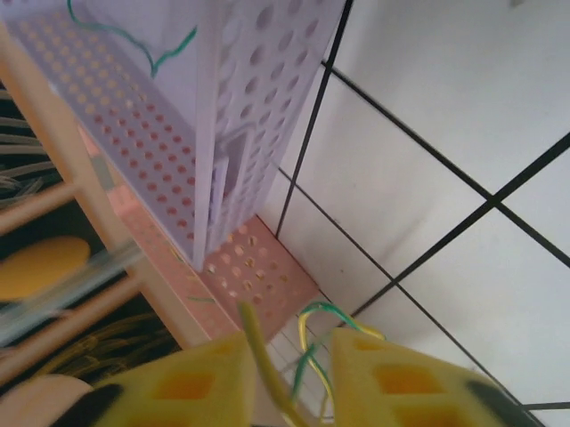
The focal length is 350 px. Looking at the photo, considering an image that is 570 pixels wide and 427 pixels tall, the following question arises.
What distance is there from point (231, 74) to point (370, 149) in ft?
0.303

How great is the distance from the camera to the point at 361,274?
259 millimetres

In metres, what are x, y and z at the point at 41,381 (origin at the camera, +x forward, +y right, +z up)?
(0.665, -0.465, -0.314)

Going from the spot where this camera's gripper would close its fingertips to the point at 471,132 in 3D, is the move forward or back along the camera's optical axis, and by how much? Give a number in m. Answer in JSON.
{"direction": "forward", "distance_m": 0.047}

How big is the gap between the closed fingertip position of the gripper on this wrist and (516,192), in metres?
0.111

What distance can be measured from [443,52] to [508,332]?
5.69 inches

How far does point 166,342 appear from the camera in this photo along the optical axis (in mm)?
734

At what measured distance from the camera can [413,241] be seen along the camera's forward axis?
19.9 cm

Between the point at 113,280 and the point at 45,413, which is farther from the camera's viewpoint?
the point at 113,280

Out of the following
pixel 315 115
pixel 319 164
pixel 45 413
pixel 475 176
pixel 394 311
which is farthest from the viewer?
pixel 45 413

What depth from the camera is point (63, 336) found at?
708 mm

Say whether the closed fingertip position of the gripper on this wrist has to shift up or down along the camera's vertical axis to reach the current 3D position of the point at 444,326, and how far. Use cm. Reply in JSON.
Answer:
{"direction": "down", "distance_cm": 3.4}

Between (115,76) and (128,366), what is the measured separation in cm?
58.7

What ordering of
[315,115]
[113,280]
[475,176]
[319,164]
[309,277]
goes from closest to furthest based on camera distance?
[475,176] < [315,115] < [319,164] < [309,277] < [113,280]

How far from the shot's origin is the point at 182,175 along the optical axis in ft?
1.039

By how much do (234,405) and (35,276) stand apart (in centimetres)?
77.2

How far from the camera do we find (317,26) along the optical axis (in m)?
0.146

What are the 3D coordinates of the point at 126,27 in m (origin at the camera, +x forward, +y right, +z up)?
(0.327, -0.149, 0.178)

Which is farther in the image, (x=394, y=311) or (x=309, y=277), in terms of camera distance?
(x=309, y=277)

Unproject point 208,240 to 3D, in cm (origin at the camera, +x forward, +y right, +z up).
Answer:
(24.4, -5.3, -1.6)

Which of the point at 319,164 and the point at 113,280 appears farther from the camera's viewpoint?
the point at 113,280

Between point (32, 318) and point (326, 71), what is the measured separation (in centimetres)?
79.8

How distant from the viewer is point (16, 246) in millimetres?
585

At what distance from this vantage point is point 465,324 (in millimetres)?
204

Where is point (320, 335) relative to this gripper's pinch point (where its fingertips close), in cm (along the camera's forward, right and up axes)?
(29.8, 3.7, -9.8)

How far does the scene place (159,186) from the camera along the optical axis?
30.9 centimetres

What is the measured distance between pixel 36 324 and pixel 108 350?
15.4 cm
